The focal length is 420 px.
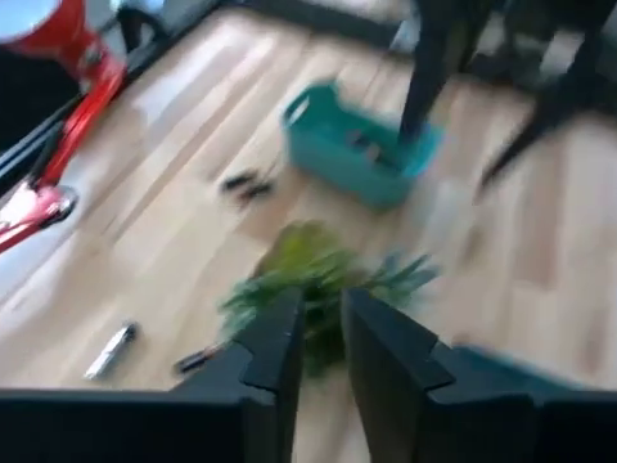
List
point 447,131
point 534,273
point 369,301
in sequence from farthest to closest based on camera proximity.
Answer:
point 447,131, point 534,273, point 369,301

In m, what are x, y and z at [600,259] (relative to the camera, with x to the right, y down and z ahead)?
(0.302, 0.029, 0.441)

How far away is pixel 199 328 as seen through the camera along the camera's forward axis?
1.175ft

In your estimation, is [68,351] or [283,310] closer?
[283,310]

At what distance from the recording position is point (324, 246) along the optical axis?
32.1 cm

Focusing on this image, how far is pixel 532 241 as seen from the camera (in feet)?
1.465

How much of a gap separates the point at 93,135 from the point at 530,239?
0.503 metres

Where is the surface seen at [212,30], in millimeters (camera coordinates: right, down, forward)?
(-146, -305, 625)

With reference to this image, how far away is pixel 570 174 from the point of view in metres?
0.512

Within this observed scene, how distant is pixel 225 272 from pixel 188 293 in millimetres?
40

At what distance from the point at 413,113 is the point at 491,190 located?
0.928 feet

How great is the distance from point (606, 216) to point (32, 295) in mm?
597

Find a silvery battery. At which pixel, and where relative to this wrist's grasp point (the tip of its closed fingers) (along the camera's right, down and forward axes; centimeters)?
(112, 350), offset (-16.5, 7.7, 22.0)

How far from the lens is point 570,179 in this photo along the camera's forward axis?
1.662 ft

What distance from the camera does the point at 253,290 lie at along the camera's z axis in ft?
1.000

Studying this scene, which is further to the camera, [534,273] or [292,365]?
[534,273]

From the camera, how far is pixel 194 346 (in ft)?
1.144

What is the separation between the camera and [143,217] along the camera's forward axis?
0.418 meters
